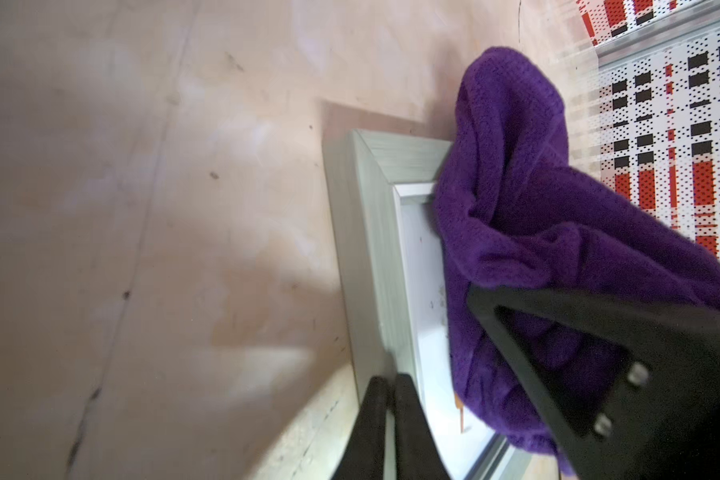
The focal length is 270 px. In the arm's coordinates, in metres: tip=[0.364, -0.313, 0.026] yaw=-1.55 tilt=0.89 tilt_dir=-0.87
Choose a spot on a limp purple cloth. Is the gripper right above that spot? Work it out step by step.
Limp purple cloth: pixel (534, 227)
Spot straight below the gripper: (359, 374)
Error right in the image ~ 0.066 m
Error up in the image ~ 0.055 m
Image right, in the arm's axes = (cos(yaw), sin(yaw)) = (cos(-1.55), sin(-1.55)) = (0.021, -1.000)
Image up, in the arm's axes = (-sin(yaw), cos(yaw)) = (1.000, 0.021)
Move = error right * image right + error up * image up = 0.066 * (0.021, -1.000) + 0.055 * (1.000, 0.021) = (0.056, -0.065) m
Goal = tip + move = (0.364, -0.313) + (0.056, -0.065) = (0.420, -0.378) m
Length of the move = sqrt(0.056**2 + (-0.065)**2) = 0.086 m
Lined up (within 0.02 m)? 0.086 >= 0.02, so no
